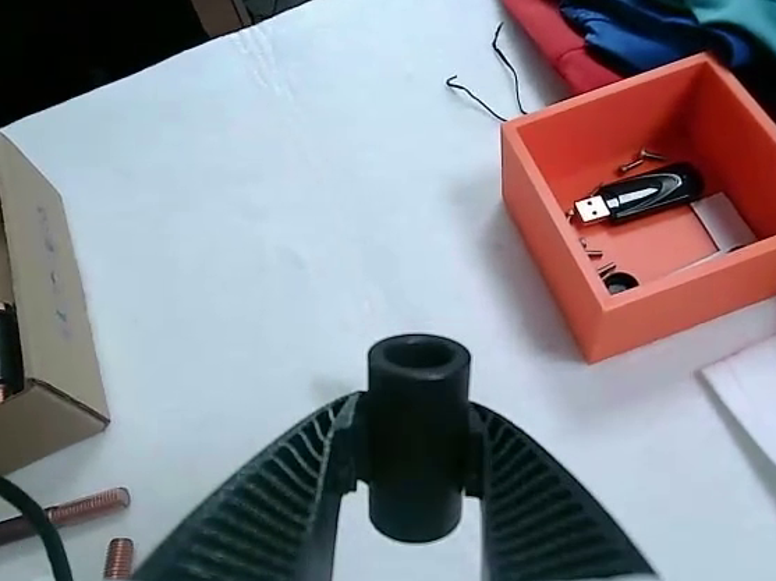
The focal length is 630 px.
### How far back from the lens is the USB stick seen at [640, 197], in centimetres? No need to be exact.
Around 29 centimetres.

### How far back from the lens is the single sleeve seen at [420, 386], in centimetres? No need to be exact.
Around 12 centimetres.

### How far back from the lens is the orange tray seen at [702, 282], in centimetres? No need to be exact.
Around 24 centimetres.

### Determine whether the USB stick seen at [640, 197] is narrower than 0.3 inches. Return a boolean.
false

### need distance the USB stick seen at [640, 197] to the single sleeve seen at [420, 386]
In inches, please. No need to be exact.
About 8 inches, straight-line.

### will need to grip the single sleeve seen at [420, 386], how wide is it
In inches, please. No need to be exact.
Something like 1 inch.

